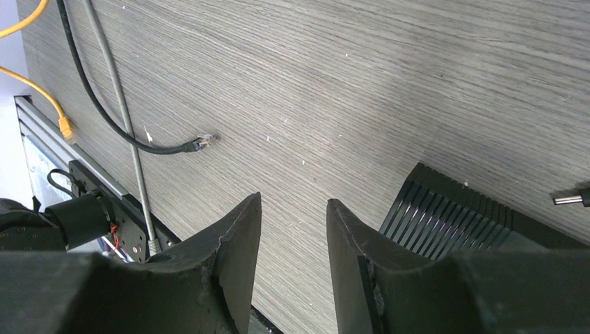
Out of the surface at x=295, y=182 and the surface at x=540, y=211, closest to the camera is the surface at x=540, y=211.
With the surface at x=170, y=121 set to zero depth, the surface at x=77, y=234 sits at 7.8 cm.
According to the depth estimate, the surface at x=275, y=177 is 23.8 cm from the camera.
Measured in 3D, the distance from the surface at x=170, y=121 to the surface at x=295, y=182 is 15.1 cm.
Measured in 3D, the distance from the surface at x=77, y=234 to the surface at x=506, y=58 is 45.9 cm.
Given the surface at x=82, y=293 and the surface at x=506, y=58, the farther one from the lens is the surface at x=506, y=58.
